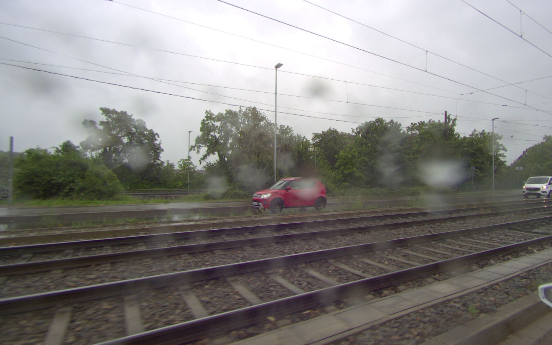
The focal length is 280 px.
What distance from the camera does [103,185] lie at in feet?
53.9

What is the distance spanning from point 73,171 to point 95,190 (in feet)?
4.97

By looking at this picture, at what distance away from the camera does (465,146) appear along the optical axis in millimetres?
39323

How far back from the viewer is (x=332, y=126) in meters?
63.9

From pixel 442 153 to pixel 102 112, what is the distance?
42.8 m

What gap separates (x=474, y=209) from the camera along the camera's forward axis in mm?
13536

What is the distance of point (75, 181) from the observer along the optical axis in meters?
15.7

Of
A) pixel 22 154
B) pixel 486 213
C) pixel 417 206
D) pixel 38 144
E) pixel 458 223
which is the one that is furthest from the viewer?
pixel 38 144

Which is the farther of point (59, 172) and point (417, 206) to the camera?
point (59, 172)

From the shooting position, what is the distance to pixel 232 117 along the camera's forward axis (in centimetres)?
4244

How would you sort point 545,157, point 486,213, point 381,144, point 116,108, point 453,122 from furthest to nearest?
point 545,157 > point 453,122 > point 116,108 > point 381,144 > point 486,213

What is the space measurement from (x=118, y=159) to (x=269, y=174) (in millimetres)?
27488

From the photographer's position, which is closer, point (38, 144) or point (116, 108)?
point (38, 144)

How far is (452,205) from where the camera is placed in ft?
50.9

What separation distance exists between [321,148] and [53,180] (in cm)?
5312

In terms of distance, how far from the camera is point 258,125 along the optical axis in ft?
104

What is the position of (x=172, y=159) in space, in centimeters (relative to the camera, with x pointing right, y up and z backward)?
(-1416, 190, -3783)

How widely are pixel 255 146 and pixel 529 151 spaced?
266ft

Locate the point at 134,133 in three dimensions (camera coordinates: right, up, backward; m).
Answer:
(-18.47, 5.09, -36.56)

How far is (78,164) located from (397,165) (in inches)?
931

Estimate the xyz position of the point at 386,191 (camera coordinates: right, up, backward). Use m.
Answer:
(9.19, -1.39, -24.05)

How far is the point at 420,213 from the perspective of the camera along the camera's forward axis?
39.4 ft

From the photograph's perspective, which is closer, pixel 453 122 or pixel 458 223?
pixel 458 223
